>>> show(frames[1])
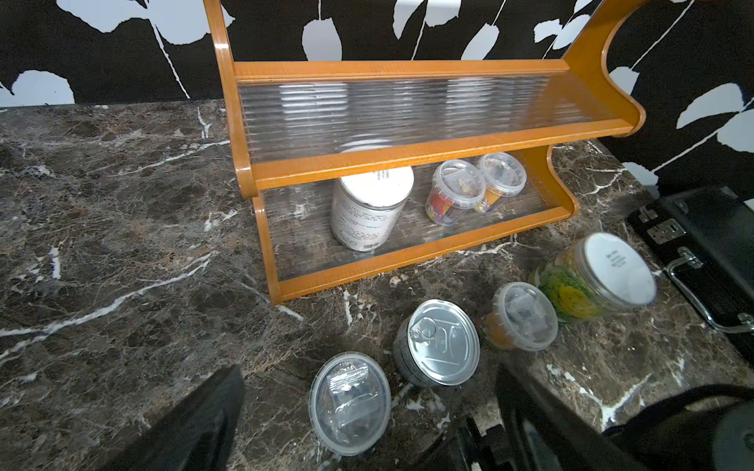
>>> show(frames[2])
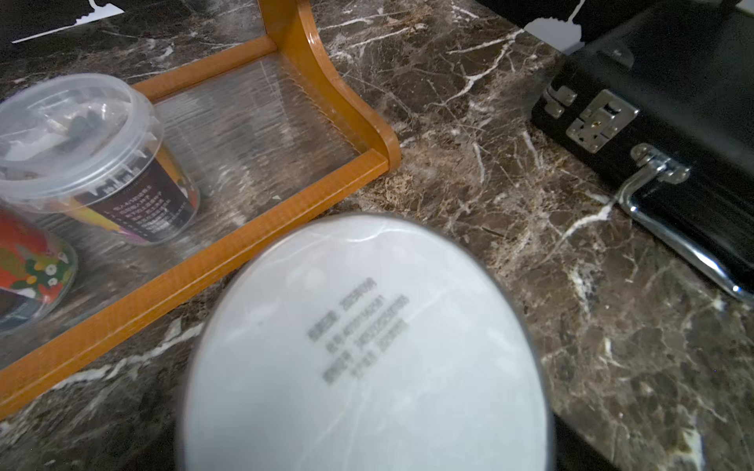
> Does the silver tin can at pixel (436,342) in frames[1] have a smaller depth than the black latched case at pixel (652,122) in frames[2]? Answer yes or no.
no
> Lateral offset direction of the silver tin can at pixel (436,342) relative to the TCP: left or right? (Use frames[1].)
right
